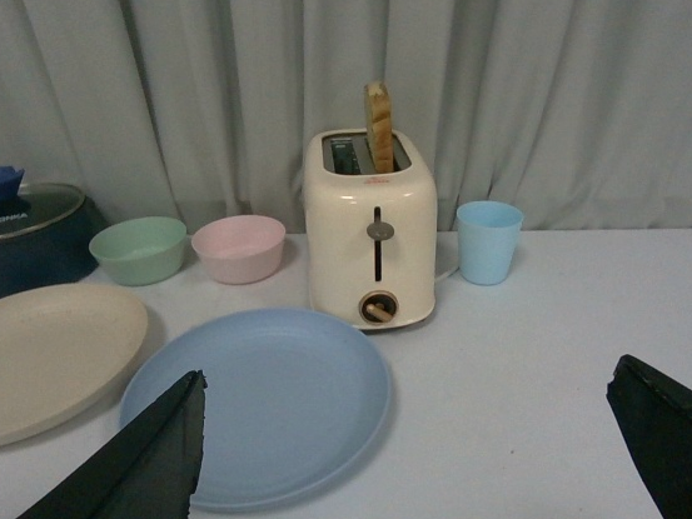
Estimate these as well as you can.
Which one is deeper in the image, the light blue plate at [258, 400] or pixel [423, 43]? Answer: pixel [423, 43]
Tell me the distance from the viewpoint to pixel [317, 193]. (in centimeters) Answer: 47 cm
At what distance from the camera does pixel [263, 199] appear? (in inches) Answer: 27 in
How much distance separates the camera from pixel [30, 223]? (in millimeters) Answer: 577 mm
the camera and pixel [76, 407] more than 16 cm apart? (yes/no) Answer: yes
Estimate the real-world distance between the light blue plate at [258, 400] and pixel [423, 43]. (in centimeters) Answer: 41 cm
